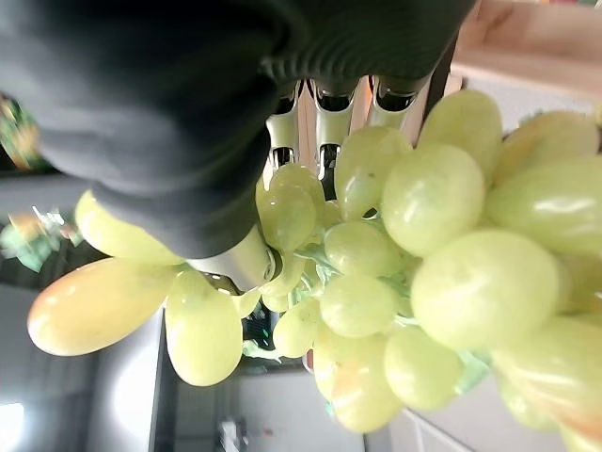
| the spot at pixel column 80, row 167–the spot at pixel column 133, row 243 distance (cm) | 5.3 |
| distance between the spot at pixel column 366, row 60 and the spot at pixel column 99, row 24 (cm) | 5.1 |
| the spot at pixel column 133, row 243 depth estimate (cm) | 10.2 |
